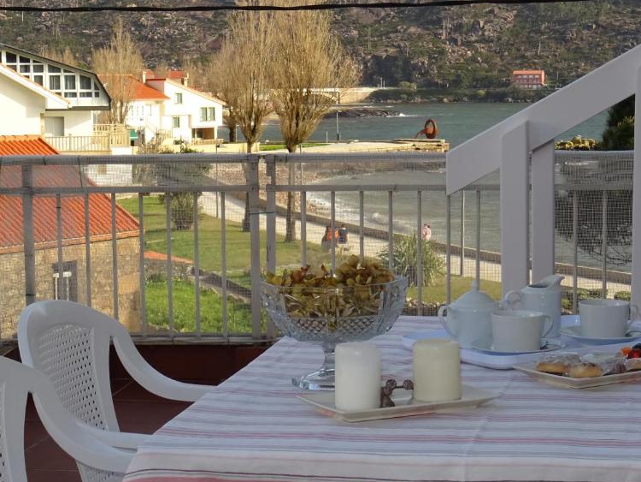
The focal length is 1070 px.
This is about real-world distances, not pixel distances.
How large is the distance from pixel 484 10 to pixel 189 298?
46.5 meters

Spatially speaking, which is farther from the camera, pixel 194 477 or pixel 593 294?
pixel 593 294

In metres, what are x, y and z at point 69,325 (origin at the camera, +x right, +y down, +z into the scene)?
(-0.51, 0.17, 2.19)

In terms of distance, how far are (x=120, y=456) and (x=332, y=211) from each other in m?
2.59

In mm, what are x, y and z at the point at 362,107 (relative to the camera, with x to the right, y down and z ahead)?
(1819, -5735, 46112)

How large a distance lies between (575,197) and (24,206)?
6.98ft

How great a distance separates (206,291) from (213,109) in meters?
65.8

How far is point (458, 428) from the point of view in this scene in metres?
1.45

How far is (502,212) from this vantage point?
2932 mm

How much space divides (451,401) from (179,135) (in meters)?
65.7

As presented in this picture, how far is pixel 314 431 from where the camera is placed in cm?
145

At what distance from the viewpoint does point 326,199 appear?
4539mm

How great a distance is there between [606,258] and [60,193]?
2154 mm

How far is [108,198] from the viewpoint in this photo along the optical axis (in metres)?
4.42

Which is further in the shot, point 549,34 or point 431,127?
point 549,34

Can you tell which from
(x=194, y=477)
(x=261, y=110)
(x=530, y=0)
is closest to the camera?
(x=194, y=477)

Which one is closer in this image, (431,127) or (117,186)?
(117,186)

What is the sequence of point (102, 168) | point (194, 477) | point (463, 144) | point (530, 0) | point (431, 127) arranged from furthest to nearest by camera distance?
1. point (431, 127)
2. point (530, 0)
3. point (102, 168)
4. point (463, 144)
5. point (194, 477)

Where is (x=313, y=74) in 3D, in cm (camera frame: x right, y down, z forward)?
(-21, -477, 3065)

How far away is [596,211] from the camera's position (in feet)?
13.8

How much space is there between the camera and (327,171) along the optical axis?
13.8 ft

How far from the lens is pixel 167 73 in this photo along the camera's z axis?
62760mm

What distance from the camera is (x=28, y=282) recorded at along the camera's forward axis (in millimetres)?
4295
